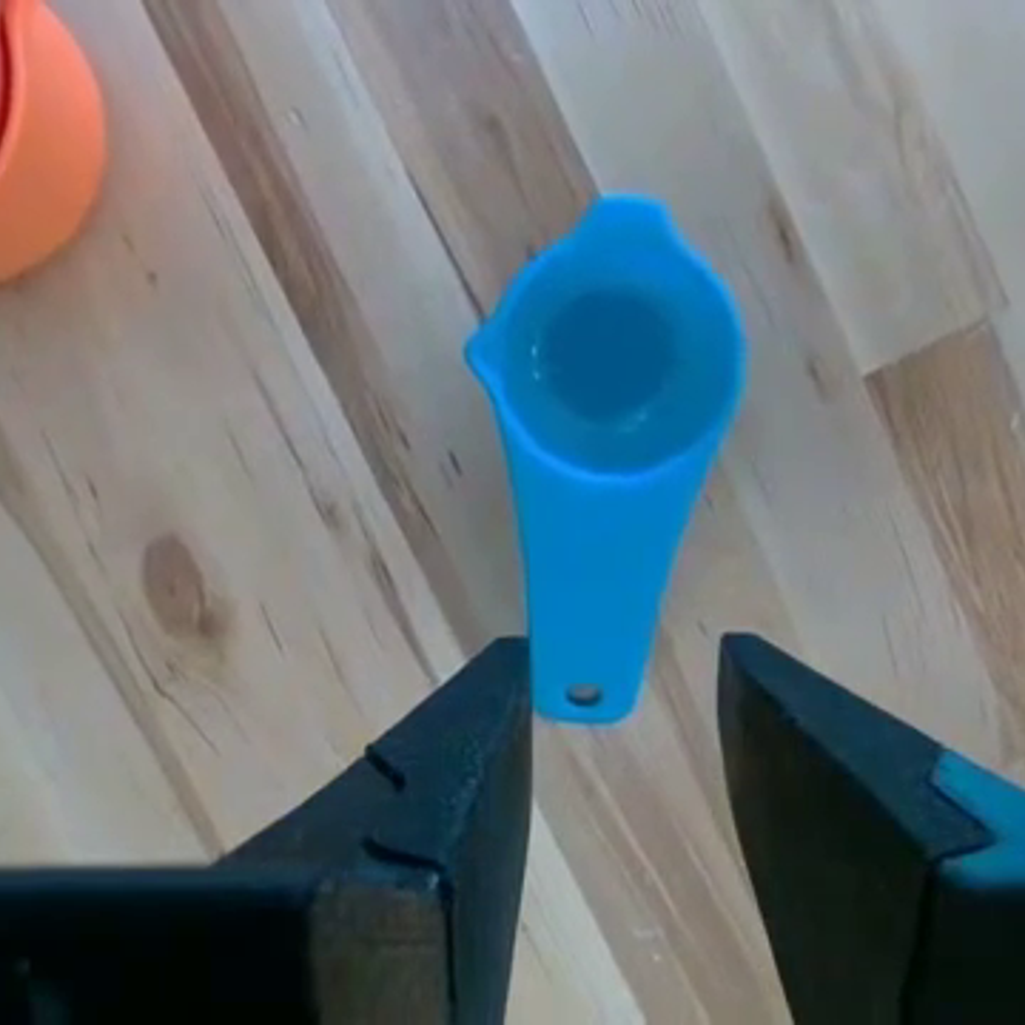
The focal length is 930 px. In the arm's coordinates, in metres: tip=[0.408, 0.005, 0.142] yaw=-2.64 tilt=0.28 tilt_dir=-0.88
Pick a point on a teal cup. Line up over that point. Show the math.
Teal cup: pixel (607, 402)
Where the gripper would land: (618, 551)
Offset right in the image: about -0.003 m
Offset up in the image: about 0.038 m
Image right, in the arm's axes = (cos(yaw), sin(yaw)) = (cos(-2.64), sin(-2.64)) = (-0.877, -0.481)
Image up, in the arm's axes = (-sin(yaw), cos(yaw)) = (0.481, -0.877)
Move = offset right * image right + offset up * image up = -0.003 * (-0.877, -0.481) + 0.038 * (0.481, -0.877) = (0.021, -0.032) m
Goal = tip + move = (0.408, 0.005) + (0.021, -0.032) = (0.429, -0.027) m
Length of the move = sqrt(0.021^2 + (-0.032)^2) = 0.038 m
Lined up before the move (within 0.02 m)? 0.038 >= 0.02, so no
